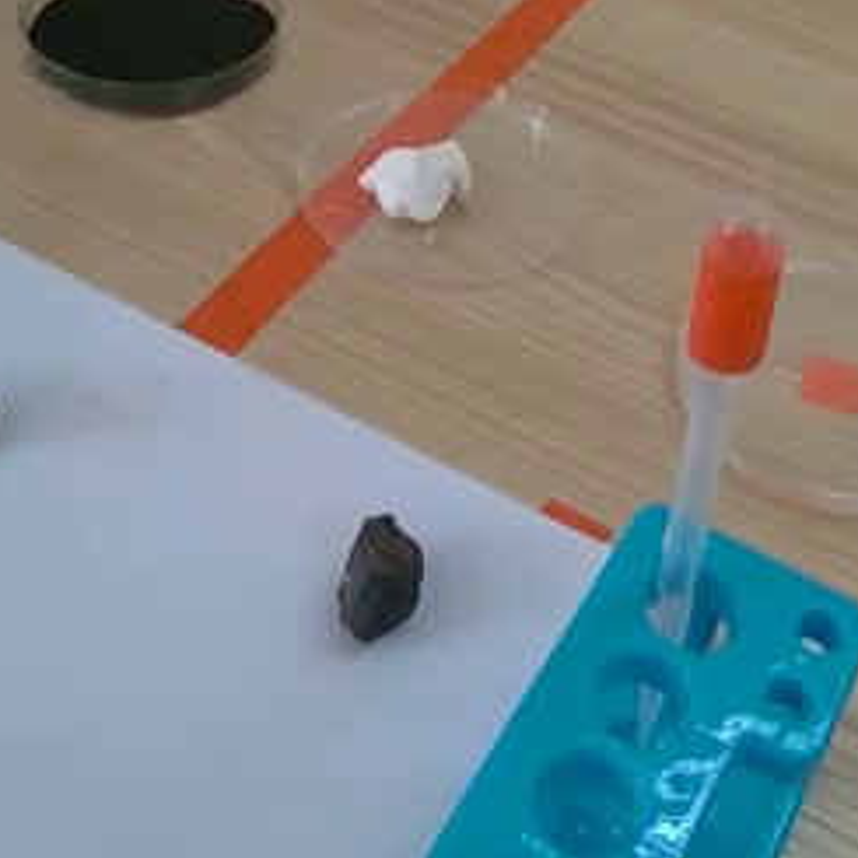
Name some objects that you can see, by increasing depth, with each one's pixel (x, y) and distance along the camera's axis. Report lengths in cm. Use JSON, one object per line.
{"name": "test tube with orange cap", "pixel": [740, 264], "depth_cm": 20.6}
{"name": "dark brown rock", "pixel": [379, 586], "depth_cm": 31.9}
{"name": "white crumpled material", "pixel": [407, 183], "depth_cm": 42.5}
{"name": "clear petri dish", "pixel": [527, 204], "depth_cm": 44.3}

